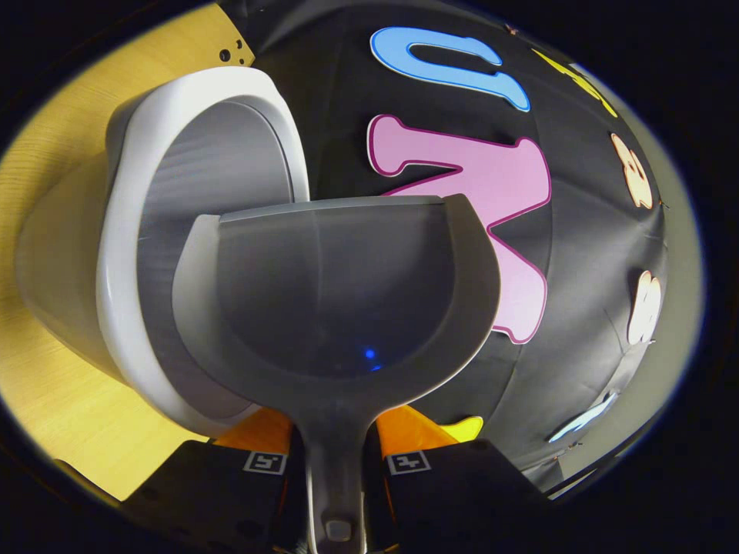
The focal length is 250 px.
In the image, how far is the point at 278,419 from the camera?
0.298ft

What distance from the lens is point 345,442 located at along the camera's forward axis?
81mm

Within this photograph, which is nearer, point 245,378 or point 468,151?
point 245,378

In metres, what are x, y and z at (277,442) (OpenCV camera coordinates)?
(-0.033, 0.076, 0.072)

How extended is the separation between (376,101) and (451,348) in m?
0.442

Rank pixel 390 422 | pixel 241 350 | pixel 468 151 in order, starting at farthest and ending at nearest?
pixel 468 151 > pixel 241 350 > pixel 390 422

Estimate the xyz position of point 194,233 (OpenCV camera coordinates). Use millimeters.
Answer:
(-120, -36, 137)

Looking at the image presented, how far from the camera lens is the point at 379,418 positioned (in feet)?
0.320

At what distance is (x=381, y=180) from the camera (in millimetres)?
358

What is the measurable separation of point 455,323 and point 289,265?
115 millimetres

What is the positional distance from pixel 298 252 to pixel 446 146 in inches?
13.11

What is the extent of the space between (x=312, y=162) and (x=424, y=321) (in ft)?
1.133

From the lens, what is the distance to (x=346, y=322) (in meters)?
0.149

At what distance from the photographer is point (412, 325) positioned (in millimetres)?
150

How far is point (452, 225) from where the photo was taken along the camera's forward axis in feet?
0.565

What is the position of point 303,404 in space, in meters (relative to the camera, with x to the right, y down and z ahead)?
(-0.030, 0.071, 0.103)

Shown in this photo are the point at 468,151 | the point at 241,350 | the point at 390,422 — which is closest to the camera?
the point at 390,422

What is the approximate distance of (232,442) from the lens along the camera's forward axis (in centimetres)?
6.6

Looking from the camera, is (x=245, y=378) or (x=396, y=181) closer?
(x=245, y=378)

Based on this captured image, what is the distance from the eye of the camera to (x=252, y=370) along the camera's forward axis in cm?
12.1

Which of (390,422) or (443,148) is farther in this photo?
(443,148)

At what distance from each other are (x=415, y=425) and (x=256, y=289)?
132mm

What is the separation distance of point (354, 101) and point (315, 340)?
44.2 centimetres
